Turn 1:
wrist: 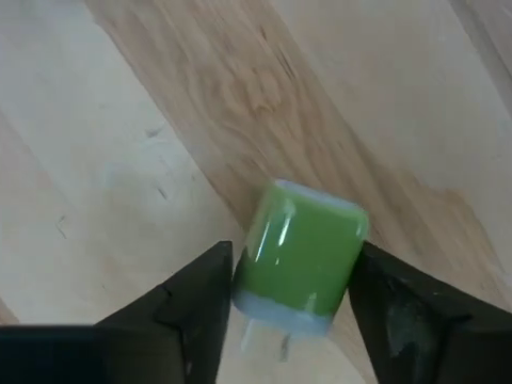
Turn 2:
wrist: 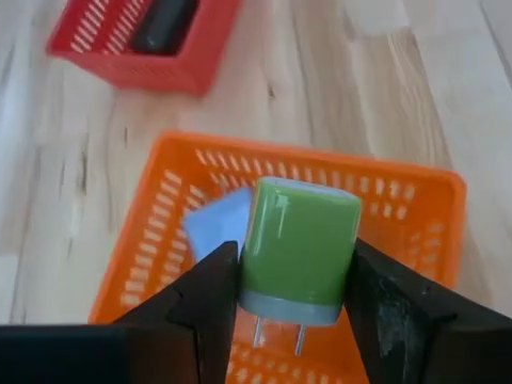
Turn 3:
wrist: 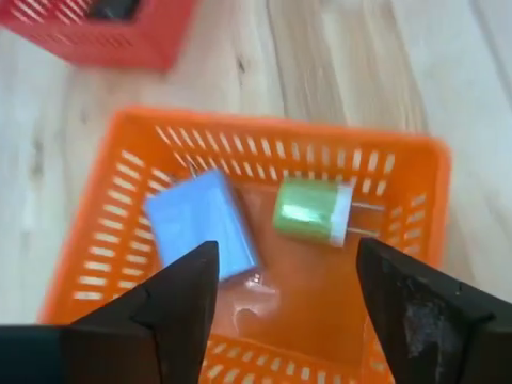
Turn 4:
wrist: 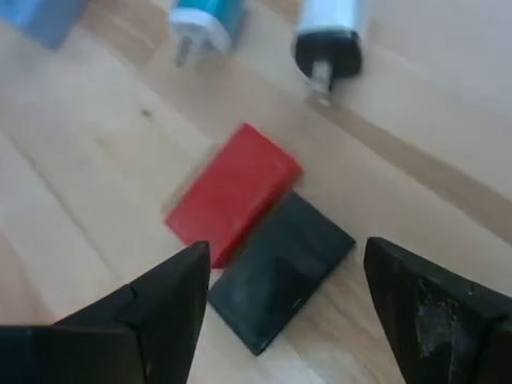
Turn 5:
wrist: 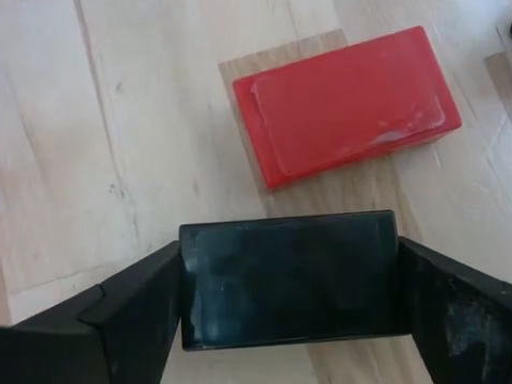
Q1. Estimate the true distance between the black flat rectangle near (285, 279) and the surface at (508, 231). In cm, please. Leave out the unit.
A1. 7.7

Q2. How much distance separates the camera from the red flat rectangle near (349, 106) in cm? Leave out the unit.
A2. 10.0

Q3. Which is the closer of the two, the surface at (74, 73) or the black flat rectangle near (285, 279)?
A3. black flat rectangle near (285, 279)

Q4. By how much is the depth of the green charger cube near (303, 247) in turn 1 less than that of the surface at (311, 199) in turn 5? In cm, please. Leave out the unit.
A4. 2.4

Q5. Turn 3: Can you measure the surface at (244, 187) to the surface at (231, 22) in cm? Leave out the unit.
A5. 12.8

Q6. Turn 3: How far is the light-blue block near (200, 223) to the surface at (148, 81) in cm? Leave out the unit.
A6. 12.9

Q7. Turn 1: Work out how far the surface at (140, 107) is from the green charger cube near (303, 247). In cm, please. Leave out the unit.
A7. 6.7

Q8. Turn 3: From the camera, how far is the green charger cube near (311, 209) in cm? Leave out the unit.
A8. 16.1

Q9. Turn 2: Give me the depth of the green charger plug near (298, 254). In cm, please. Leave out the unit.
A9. 8.9

